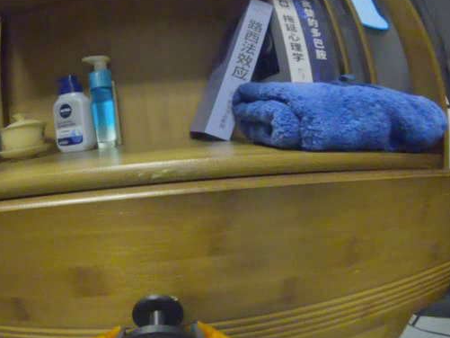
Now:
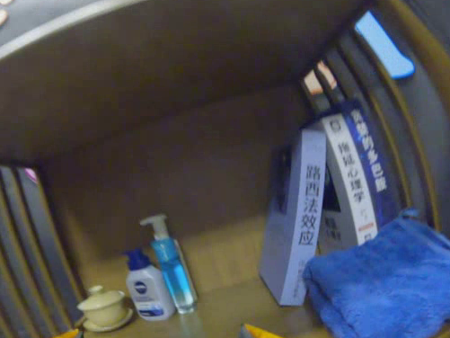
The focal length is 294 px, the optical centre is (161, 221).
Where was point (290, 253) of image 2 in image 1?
[221, 86]
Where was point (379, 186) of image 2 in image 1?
[319, 55]
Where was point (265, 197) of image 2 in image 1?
[209, 65]
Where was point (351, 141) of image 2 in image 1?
[296, 16]
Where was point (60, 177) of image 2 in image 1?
[20, 29]
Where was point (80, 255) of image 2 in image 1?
[16, 93]
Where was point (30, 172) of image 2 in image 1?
out of view
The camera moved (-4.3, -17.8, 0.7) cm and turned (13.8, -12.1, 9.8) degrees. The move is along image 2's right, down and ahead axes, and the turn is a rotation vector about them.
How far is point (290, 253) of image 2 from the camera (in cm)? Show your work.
Match in image 1: (221, 86)
Lens distortion: too large to triangulate
Depth by eye ≈ 34.7 cm
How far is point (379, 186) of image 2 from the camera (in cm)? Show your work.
Match in image 1: (319, 55)
Lens distortion: too large to triangulate
Depth by eye ≈ 29.9 cm
